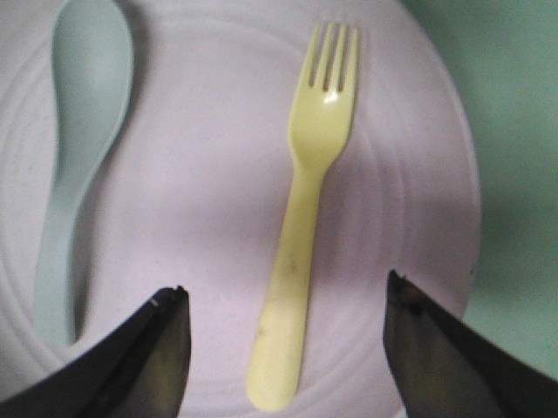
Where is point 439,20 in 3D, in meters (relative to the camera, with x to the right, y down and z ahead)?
(0.068, -0.074, 0.179)

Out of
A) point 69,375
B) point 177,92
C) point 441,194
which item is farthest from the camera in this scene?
point 177,92

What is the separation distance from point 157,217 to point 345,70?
0.101 metres

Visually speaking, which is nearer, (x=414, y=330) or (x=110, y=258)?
(x=414, y=330)

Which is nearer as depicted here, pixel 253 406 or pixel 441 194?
pixel 441 194

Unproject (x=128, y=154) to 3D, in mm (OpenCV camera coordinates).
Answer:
(-64, -19, 188)

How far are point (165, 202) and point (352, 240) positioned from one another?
84 mm

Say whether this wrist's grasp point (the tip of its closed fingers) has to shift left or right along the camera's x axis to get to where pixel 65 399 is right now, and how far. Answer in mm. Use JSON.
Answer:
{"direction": "left", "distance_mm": 35}

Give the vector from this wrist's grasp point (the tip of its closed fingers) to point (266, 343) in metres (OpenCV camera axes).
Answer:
(-0.007, 0.031, 0.070)

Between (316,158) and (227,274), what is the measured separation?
64 mm

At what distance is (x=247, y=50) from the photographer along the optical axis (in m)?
0.183

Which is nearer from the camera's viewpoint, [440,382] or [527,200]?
[440,382]

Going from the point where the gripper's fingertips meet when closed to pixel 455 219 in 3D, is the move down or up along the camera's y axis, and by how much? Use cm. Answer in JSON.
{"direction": "up", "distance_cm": 2.4}

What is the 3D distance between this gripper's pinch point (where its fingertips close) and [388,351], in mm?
28

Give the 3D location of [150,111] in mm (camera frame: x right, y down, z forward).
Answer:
(-54, -38, 187)

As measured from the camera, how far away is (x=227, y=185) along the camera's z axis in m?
0.187

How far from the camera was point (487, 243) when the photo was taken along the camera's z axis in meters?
0.183

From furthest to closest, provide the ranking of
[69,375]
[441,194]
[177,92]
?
[177,92], [441,194], [69,375]

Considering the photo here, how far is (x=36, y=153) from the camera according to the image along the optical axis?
193 millimetres

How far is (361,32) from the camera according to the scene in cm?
17.1

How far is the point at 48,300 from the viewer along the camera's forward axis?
18.6 centimetres

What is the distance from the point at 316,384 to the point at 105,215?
0.387 feet

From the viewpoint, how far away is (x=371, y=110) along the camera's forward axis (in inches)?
6.95

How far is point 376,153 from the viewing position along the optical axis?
7.16 inches

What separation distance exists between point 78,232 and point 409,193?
14.4 centimetres

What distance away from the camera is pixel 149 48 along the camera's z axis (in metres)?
0.187

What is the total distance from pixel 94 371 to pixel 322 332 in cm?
12.7
